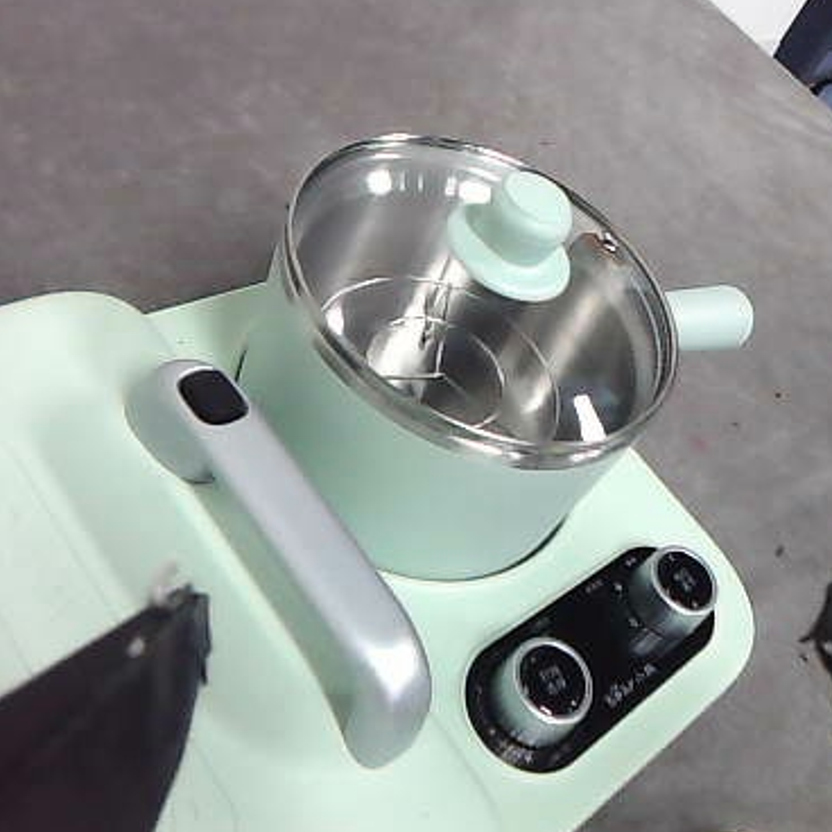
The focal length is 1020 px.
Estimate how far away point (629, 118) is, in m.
0.816
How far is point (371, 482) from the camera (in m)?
0.359
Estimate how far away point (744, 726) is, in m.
0.485
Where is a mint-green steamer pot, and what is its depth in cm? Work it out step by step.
Location: (539, 347)
Edge pixels: (305, 181), (603, 472)
Span in the image = sqrt((603 - 305)**2 + (472 - 181)**2) = 417 px
Real span ~ 15.3 cm
Distance = focal length * real span / span in the image = 1020 * 15.3 / 417 = 37.4 cm
